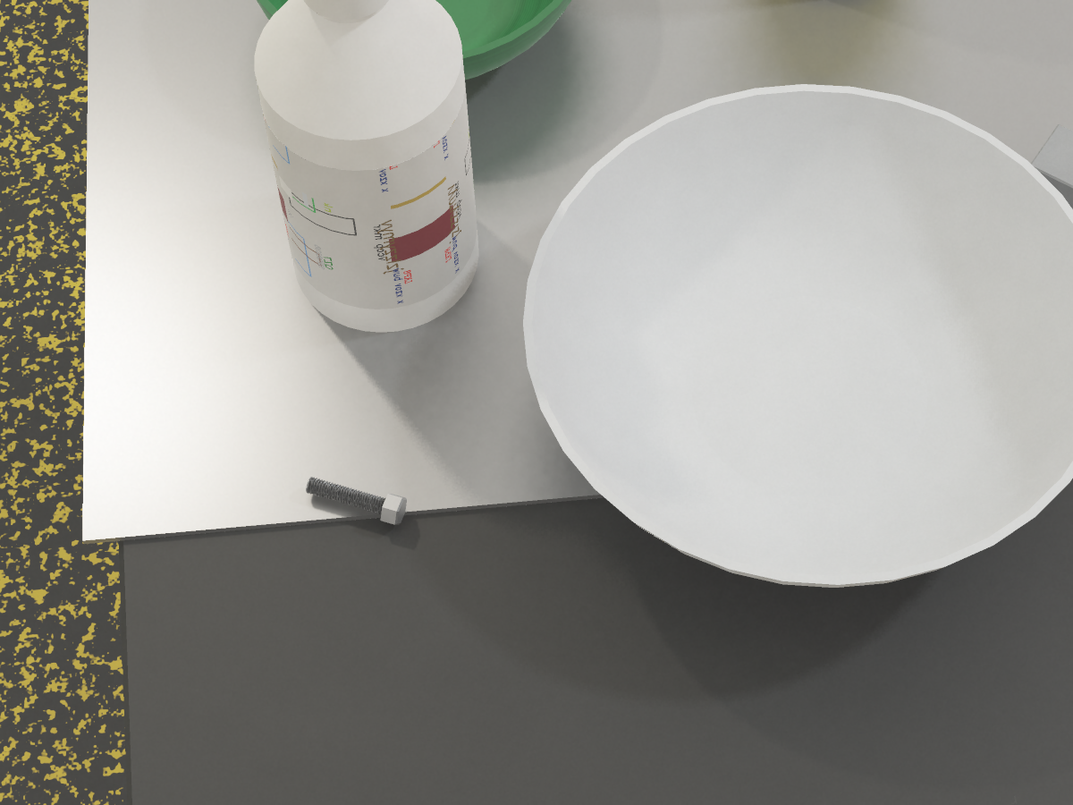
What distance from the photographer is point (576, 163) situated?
89.5cm

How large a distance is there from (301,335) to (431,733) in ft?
0.52

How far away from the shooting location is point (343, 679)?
793 millimetres

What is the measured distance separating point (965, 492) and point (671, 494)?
9.7 cm

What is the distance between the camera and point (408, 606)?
0.81 m

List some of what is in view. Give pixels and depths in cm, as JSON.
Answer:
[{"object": "bolt", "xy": [360, 499], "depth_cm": 81.6}]

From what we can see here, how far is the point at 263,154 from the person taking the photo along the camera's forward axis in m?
0.90

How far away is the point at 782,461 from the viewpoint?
2.700ft

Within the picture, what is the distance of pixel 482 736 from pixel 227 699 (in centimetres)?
8.4

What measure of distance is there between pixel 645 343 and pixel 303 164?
13.9 centimetres

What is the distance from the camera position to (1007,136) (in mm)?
896

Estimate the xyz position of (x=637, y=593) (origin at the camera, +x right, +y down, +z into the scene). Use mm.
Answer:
(33, 63, 806)

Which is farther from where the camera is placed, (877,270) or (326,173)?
(877,270)

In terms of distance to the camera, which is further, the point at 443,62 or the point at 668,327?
the point at 668,327

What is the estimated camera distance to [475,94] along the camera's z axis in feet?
2.99

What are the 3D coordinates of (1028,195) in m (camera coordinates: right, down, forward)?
(0.167, -0.070, 0.826)

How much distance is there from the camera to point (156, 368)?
0.85 m

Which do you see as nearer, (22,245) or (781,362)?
(781,362)
